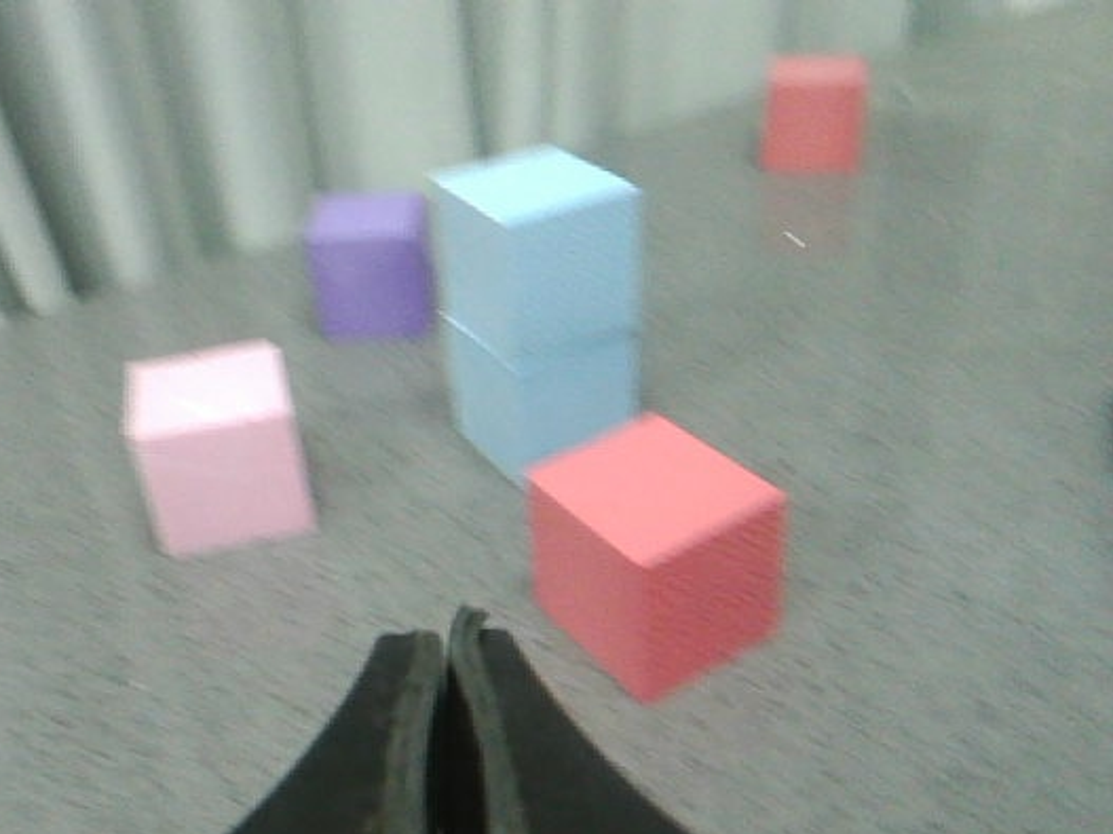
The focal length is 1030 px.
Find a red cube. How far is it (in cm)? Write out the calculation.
Pixel: (816, 93)
Endpoints: (814, 55), (814, 172)
Span in the image = 172 - 55 = 117 px
Real span ≈ 7.9 cm
Depth = focal length * real span / span in the image = 1030 * 7.9 / 117 = 69.5 cm
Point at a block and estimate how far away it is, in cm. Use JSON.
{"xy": [657, 537], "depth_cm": 31.9}
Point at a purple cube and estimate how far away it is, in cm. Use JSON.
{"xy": [366, 241], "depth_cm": 54.5}
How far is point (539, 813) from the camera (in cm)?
7.5
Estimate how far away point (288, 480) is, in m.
0.422
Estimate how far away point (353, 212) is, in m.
0.573
